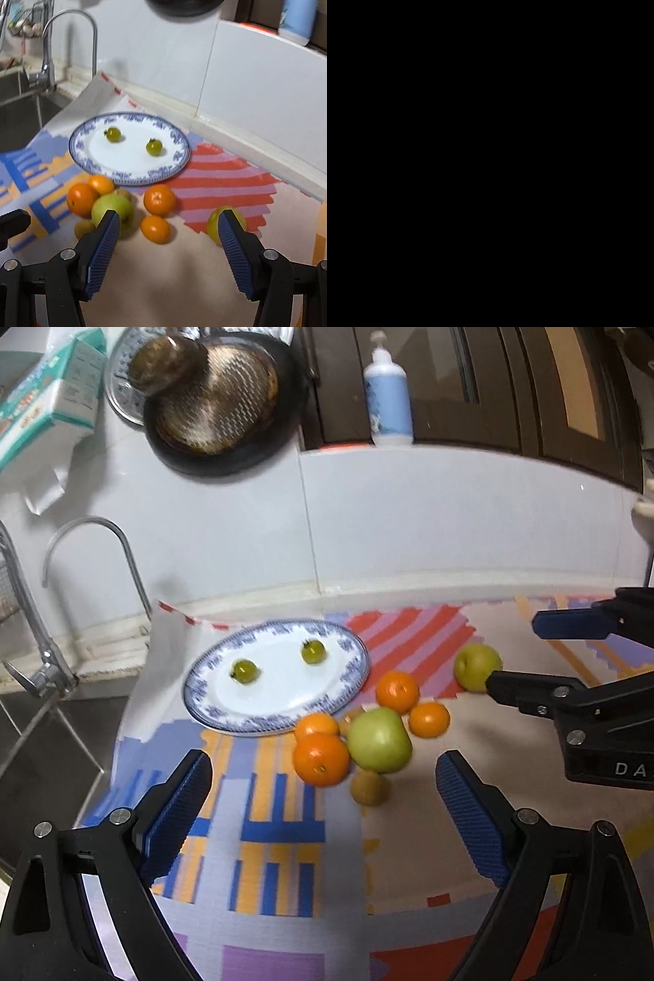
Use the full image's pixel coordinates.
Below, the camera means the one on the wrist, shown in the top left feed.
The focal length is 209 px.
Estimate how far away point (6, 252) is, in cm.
17.2
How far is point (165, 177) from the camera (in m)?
0.309
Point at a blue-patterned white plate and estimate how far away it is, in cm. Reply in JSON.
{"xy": [99, 158], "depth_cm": 33.3}
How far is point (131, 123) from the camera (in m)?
0.433
